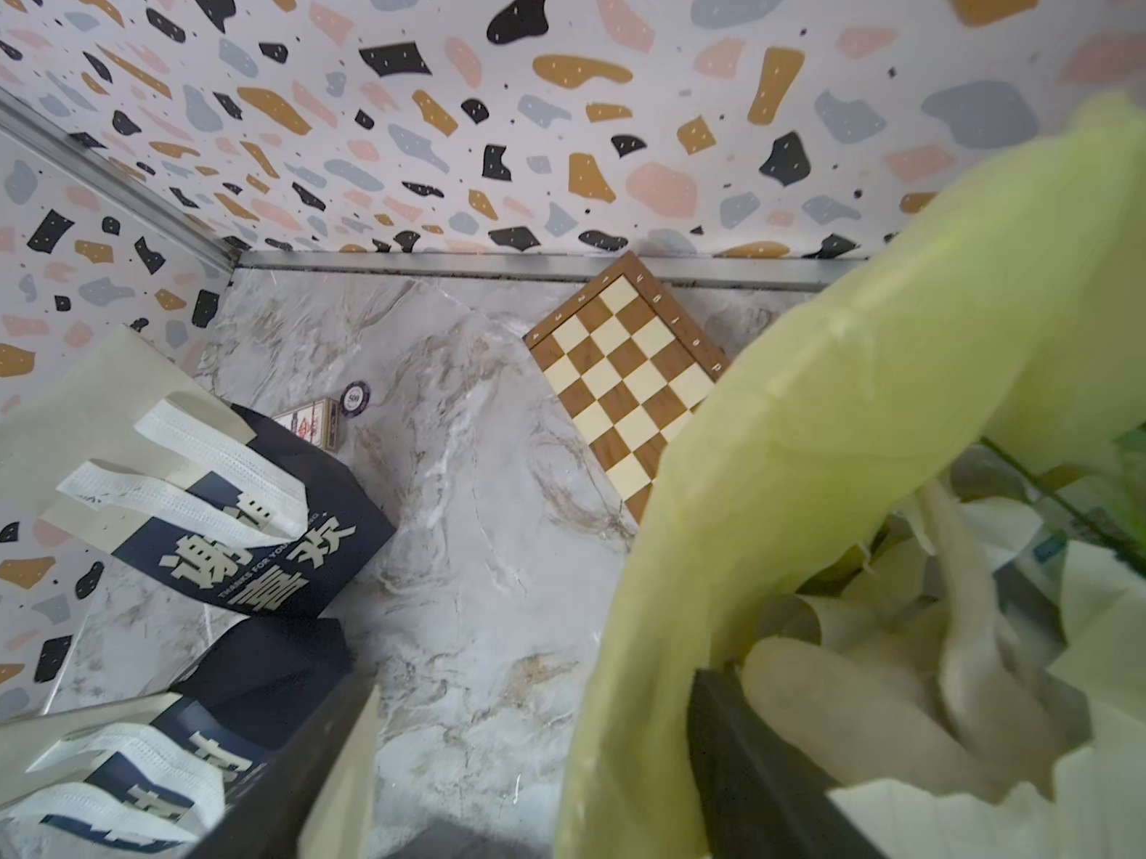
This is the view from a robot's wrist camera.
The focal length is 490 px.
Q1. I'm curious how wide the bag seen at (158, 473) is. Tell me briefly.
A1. 12.6 centimeters, roughly.

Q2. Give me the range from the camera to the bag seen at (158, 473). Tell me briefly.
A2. About 32.2 centimeters from the camera.

